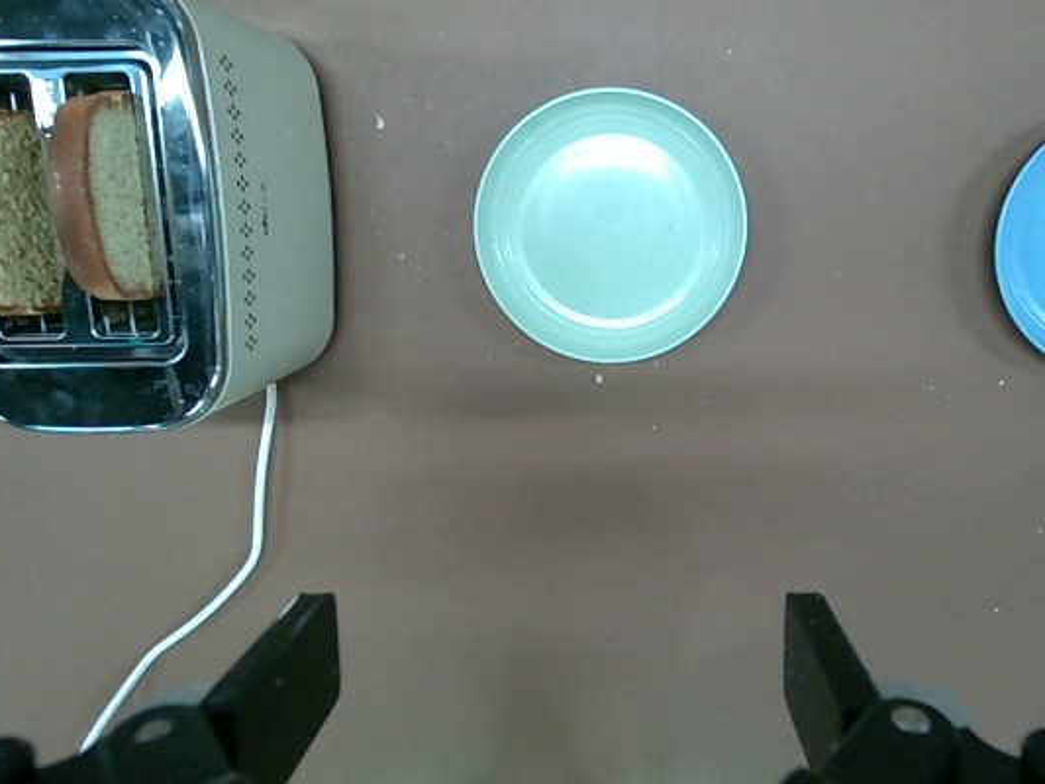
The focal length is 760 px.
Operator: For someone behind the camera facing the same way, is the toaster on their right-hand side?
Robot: No.
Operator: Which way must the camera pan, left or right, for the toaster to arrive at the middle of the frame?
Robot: Left.
